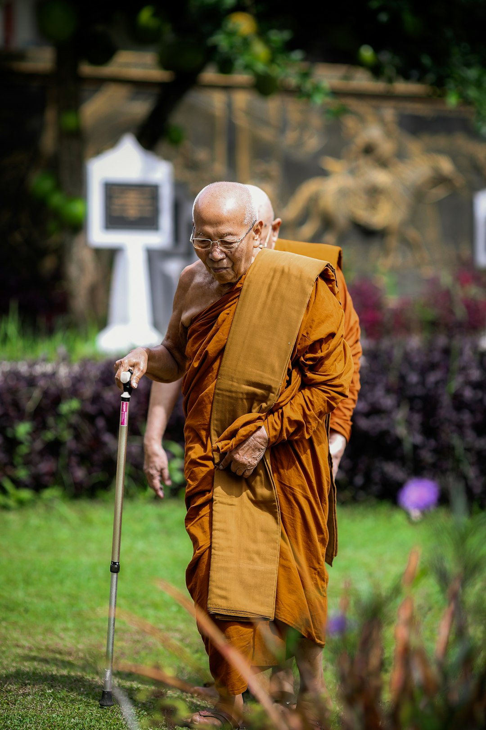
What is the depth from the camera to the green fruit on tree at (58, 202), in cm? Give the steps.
Edges: (60, 190), (50, 208)
True size across the view ≈ 21.3 cm
Apparent size = √((60 - 50)² + (208 - 190)²) = 21 px
Focal length ≈ 1650 px
Distance from the camera = focal length × true size / apparent size = 1650 × 21.3 / 21 = 1673.6 cm
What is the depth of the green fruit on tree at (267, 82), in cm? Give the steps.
Edges: (254, 84), (278, 84)
True size across the view ≈ 24.2 cm
Apparent size = 278 - 254 = 24 px
Distance from the camera = focal length × true size / apparent size = 1650 × 24.2 / 24 = 1663.8 cm
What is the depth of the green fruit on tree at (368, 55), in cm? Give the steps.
Edges: (367, 44), (367, 66)
True size across the view ≈ 20.1 cm
Apparent size = 66 - 44 = 22 px
Distance from the camera = focal length × true size / apparent size = 1650 × 20.1 / 22 = 1507.5 cm
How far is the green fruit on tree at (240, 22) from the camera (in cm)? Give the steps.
Edges: (227, 24), (257, 24)
True size across the view ≈ 26.9 cm
Apparent size = 257 - 227 = 30 px
Distance from the camera = focal length × true size / apparent size = 1650 × 26.9 / 30 = 1479.5 cm
